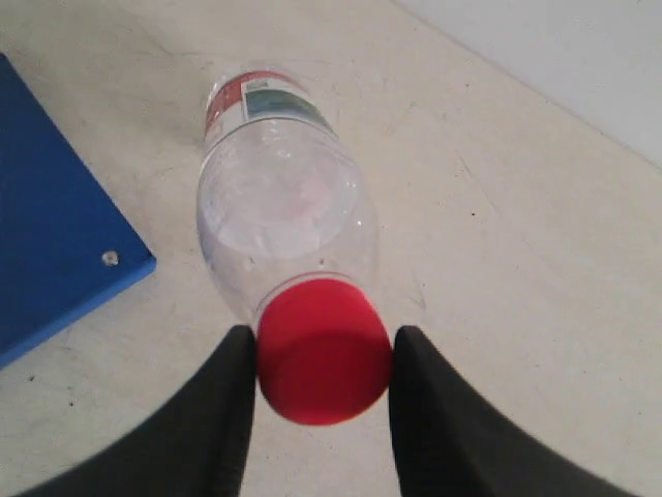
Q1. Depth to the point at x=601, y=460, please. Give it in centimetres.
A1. 32.0 cm

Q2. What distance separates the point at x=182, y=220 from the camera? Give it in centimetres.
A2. 29.7 cm

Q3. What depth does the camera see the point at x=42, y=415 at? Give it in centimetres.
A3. 24.3 cm

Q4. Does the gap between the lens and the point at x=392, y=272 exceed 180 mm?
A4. yes

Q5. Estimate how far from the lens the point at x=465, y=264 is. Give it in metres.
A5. 0.344 m

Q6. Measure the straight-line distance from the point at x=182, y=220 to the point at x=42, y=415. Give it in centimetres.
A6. 11.9 cm

